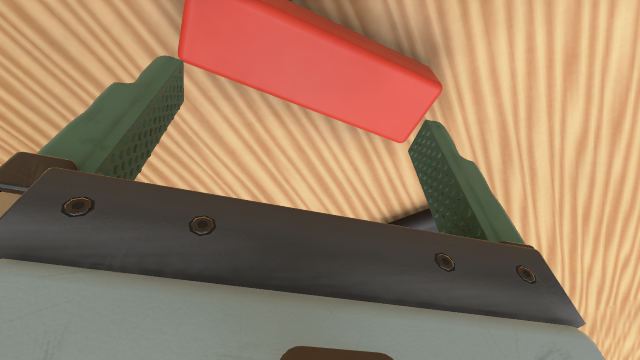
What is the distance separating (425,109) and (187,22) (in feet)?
0.498

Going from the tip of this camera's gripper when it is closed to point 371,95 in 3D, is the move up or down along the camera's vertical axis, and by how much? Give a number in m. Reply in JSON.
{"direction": "up", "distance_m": 0.021}

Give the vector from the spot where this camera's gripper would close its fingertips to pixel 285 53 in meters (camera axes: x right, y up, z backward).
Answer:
(-0.014, 0.041, -0.035)

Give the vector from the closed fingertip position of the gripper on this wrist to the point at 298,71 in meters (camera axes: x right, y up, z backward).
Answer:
(-0.007, 0.033, -0.042)

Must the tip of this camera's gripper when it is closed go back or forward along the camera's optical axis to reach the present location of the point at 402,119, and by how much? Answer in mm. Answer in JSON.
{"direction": "forward", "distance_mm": 66}

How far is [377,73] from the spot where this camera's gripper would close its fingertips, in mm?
68

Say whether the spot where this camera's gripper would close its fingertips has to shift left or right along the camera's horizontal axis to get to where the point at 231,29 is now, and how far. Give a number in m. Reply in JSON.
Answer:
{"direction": "left", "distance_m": 0.043}

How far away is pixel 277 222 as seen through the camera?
0.210 feet

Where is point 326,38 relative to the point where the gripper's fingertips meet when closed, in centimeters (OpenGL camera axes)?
(0.9, 4.7, -3.0)

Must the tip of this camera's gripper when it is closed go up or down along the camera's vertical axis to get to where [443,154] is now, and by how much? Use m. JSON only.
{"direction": "down", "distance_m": 0.022}

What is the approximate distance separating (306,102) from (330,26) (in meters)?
0.047

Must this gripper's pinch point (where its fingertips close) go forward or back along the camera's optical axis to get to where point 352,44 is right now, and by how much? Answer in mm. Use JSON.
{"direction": "forward", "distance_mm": 35}

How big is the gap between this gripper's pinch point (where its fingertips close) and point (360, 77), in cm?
6.2

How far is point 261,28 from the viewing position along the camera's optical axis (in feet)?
0.573

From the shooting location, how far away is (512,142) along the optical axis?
27.3 centimetres

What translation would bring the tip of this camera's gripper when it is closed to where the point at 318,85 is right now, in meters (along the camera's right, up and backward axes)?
(0.005, 0.026, -0.048)

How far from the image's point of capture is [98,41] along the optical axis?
8.30 inches

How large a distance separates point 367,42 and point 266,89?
0.070 m

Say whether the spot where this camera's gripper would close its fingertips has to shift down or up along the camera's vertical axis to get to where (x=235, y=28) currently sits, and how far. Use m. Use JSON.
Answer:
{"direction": "up", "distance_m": 0.050}

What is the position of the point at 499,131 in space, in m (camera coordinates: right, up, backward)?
(0.150, 0.040, -0.265)
